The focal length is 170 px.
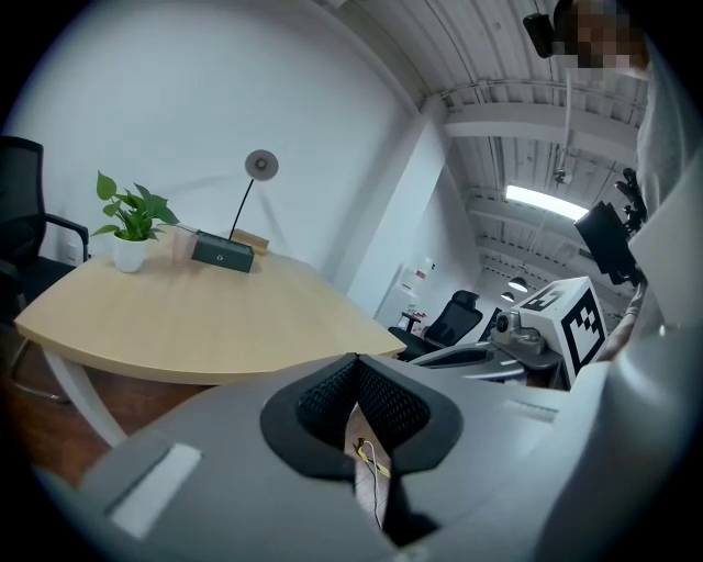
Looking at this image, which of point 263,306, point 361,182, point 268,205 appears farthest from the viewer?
point 361,182

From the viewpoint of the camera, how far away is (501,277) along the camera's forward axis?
14.598 ft

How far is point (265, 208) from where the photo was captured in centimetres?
94.9

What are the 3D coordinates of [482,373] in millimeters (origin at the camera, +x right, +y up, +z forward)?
(108, -80, 106)

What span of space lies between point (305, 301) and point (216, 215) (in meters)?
0.794

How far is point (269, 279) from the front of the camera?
2.069 feet

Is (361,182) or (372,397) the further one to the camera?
(361,182)

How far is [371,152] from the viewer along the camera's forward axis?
1213 millimetres

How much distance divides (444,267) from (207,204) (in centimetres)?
358.6

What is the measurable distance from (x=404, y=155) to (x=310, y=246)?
45.47 inches

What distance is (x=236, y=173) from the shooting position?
0.757m

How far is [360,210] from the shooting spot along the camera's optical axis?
1.399 meters

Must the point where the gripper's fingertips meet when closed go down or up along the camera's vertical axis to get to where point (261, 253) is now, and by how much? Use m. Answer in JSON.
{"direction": "up", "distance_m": 0.199}

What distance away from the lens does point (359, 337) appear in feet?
1.699

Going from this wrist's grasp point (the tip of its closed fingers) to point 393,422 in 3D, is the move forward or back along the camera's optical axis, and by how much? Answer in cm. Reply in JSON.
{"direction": "back", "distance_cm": 4.3}

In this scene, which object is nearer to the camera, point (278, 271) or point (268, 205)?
point (278, 271)

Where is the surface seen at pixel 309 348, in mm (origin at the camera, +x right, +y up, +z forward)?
(-100, -164, 361)

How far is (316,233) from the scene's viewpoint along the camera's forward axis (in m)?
1.244

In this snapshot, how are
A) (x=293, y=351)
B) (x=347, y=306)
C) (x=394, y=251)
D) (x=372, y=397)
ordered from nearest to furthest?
1. (x=372, y=397)
2. (x=293, y=351)
3. (x=347, y=306)
4. (x=394, y=251)

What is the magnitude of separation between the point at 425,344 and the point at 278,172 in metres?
1.904

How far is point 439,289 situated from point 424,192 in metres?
2.513

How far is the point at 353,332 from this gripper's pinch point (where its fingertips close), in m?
0.441

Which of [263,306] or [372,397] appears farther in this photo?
[263,306]

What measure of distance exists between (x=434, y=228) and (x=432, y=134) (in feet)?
4.429

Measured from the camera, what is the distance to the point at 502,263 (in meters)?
4.411

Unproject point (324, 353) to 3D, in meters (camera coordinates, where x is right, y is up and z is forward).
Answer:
(-0.065, -0.179, 0.365)

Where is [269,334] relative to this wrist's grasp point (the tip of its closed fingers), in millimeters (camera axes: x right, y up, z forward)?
(-195, -74, 231)
